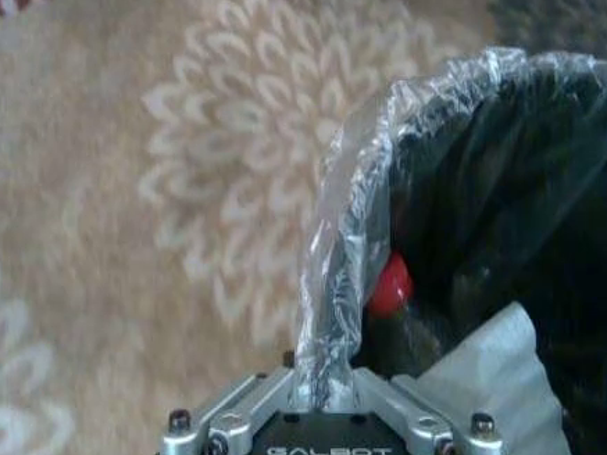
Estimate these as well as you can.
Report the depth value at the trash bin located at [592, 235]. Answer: It's 0.235 m away.
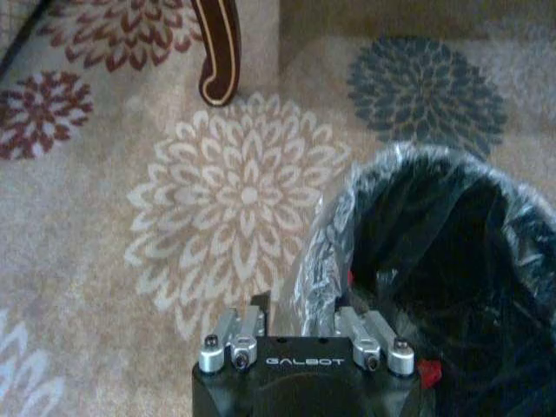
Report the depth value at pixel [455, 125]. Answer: It's 0.631 m away.
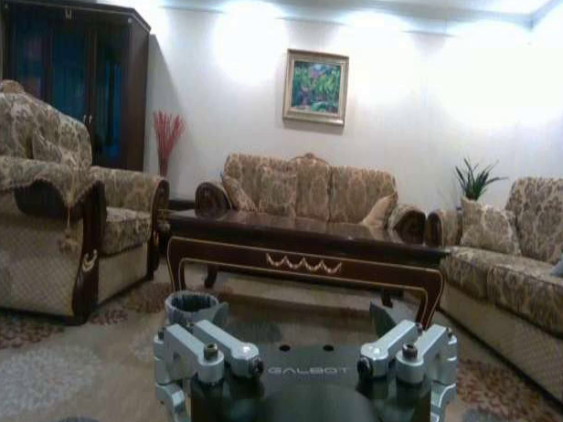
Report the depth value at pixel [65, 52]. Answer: It's 3.496 m away.
